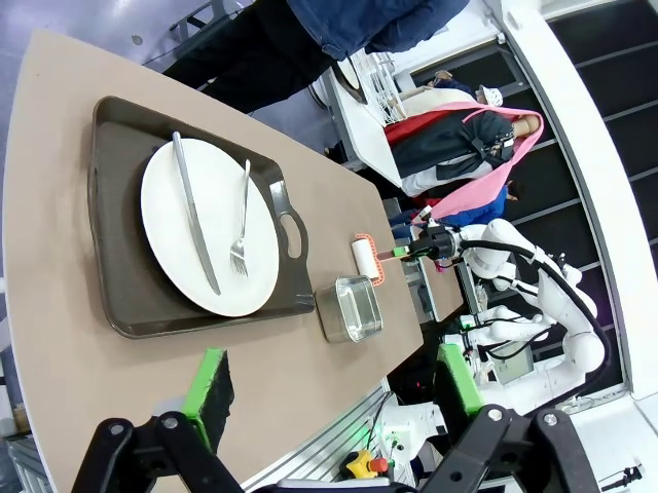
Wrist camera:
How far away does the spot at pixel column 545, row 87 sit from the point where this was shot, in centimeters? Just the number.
367.5
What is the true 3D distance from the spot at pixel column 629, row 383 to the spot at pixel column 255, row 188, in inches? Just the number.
195.9
